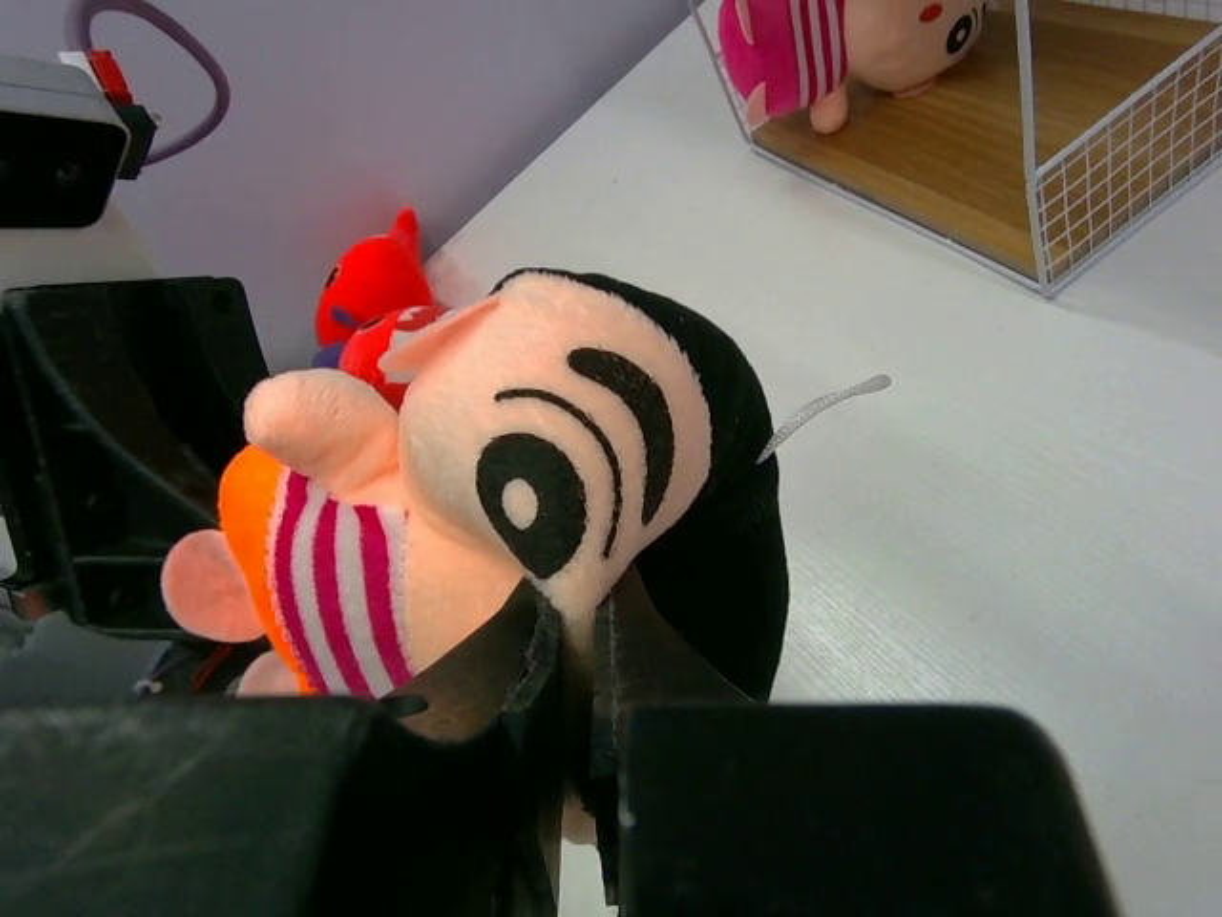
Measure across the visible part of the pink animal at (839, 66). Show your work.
Actual size ≈ 14.9 cm
Edges: (726, 66), (949, 66)
Size in pixels = 949 − 726 = 223 px
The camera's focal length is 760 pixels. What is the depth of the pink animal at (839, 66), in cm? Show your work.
Depth = focal length × actual size / size in pixels = 760 × 14.9 / 223 = 50.8 cm
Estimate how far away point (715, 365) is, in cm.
13.9
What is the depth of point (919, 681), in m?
0.33
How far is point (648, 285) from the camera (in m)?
0.58
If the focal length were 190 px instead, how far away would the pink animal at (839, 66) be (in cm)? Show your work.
Depth = focal length × actual size / size in pixels = 190 × 14.9 / 223 = 12.7 cm
